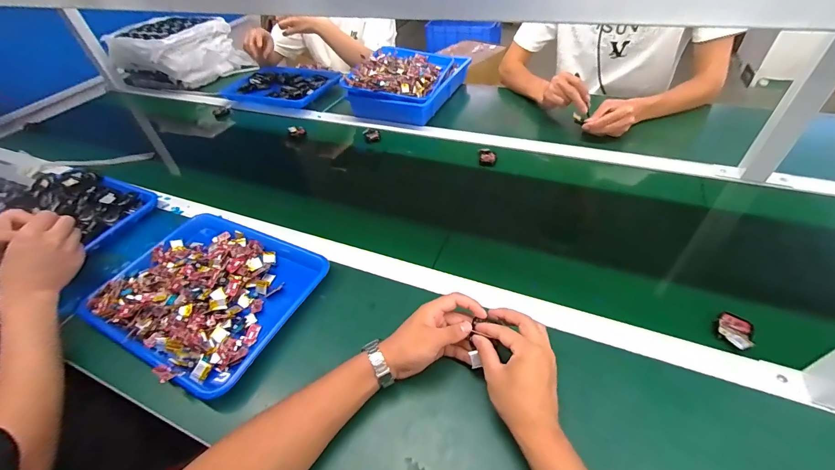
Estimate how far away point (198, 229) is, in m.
0.552
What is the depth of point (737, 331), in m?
0.456
